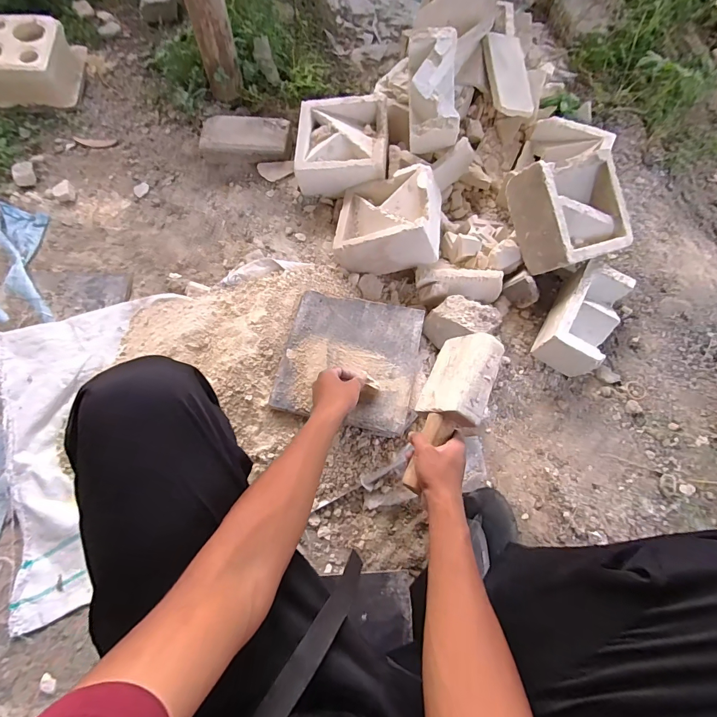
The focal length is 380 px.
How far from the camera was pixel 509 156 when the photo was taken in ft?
3.092

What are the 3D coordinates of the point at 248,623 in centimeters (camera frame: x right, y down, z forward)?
(-8.7, 20.9, 29.9)

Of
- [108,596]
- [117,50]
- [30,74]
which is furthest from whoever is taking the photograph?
[117,50]

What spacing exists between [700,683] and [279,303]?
0.708 metres

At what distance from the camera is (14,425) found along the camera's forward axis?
692 millimetres

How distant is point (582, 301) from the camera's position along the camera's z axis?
2.332 ft

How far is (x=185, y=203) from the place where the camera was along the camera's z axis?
0.919m

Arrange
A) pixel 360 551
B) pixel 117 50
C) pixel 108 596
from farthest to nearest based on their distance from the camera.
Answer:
pixel 117 50
pixel 360 551
pixel 108 596

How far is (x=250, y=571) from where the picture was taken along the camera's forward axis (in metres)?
0.319

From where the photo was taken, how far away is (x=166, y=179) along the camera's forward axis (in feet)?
3.103

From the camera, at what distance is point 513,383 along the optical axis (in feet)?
2.508

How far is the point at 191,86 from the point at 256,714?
4.242ft

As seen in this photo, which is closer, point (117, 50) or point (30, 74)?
point (30, 74)

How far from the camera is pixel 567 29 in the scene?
3.576ft

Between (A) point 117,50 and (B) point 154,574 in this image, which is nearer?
(B) point 154,574

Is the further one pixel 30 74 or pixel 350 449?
pixel 30 74

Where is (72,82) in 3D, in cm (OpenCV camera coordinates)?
(-78.3, -75.5, 103.6)

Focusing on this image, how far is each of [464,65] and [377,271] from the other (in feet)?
1.882

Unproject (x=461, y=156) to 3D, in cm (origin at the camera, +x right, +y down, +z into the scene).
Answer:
(23.2, -45.6, 85.6)

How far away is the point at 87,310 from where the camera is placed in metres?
0.796

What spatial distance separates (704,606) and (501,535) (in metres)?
0.355

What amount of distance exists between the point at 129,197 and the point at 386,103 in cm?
65.9

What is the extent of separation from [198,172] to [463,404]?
870mm
